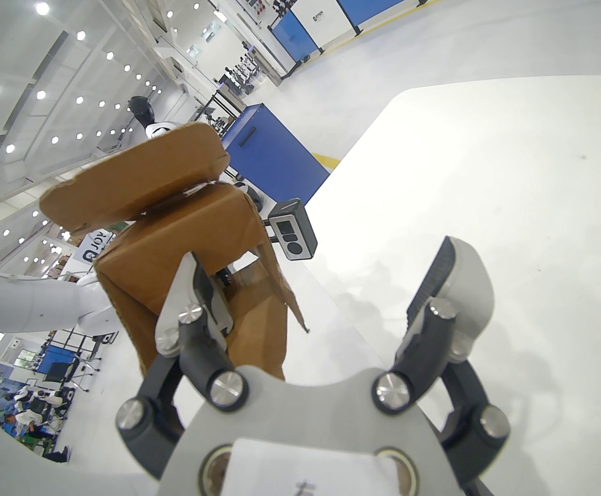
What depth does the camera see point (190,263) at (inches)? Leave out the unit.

4.3

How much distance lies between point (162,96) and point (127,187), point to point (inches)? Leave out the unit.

294.7

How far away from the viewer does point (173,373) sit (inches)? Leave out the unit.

2.9

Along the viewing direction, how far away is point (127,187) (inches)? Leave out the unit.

3.7

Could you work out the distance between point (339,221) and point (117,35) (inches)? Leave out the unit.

275.7

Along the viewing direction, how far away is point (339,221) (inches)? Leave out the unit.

22.3

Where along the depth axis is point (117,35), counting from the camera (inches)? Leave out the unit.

167.9

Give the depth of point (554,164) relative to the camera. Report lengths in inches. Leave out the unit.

12.7

